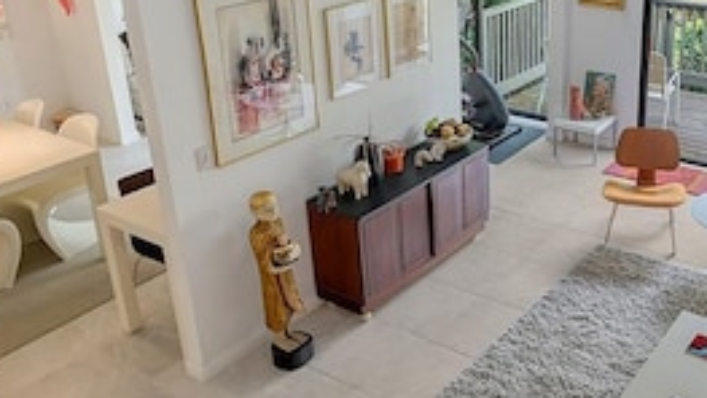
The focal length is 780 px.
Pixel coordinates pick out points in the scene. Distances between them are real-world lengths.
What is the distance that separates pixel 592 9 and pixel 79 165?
4238 millimetres

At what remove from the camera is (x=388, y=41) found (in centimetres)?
508

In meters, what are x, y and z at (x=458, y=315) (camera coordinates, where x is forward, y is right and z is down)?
(4.88, 0.67, 0.71)

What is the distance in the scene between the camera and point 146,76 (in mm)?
3933

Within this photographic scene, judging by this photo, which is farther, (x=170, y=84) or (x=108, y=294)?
(x=108, y=294)

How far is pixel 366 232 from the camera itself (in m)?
4.75

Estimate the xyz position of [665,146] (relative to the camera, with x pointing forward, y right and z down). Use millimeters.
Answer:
(5276, 2233, -363)

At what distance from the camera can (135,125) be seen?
322 inches

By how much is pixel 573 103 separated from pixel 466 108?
1.00 meters

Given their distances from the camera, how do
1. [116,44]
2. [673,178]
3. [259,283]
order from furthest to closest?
[116,44] > [673,178] > [259,283]

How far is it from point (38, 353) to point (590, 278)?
331 centimetres

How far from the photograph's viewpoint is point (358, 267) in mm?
4783

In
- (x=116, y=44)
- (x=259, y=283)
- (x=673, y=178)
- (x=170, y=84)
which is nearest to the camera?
(x=170, y=84)

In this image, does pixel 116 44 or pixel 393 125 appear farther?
pixel 116 44

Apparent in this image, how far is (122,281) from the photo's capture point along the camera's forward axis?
5011mm

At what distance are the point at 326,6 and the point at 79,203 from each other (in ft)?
9.13

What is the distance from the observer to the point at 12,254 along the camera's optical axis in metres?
5.67

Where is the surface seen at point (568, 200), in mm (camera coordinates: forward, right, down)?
(6158, 1749, 17)

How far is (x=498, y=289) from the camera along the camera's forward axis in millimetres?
5099

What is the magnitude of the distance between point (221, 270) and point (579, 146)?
3854 mm

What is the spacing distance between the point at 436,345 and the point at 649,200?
70.8 inches

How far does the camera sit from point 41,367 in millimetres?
4922
